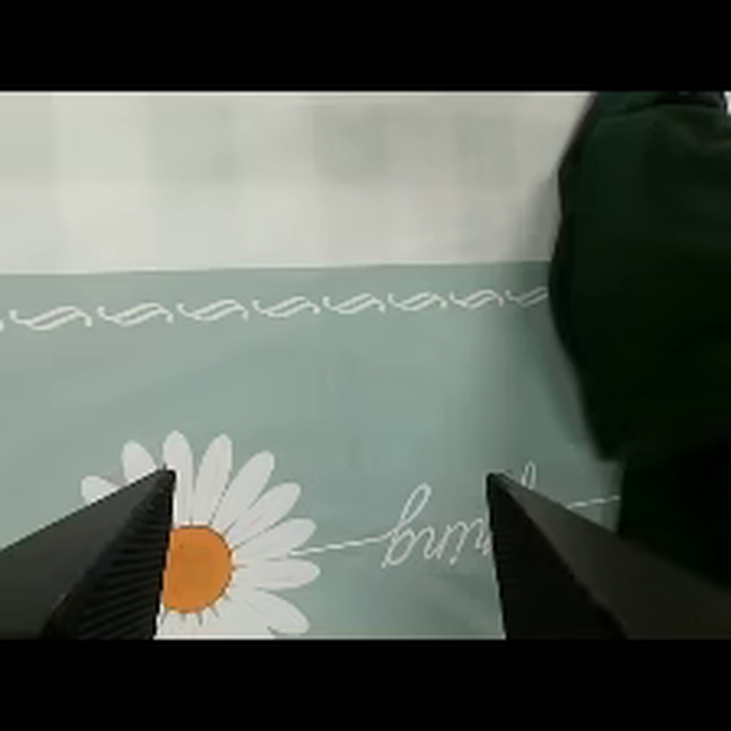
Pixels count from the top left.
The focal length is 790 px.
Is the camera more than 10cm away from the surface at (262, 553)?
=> yes
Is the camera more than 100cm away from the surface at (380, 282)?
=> no
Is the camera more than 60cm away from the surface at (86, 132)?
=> no
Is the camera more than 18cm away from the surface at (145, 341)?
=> yes
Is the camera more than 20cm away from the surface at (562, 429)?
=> yes
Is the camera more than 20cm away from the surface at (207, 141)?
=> yes
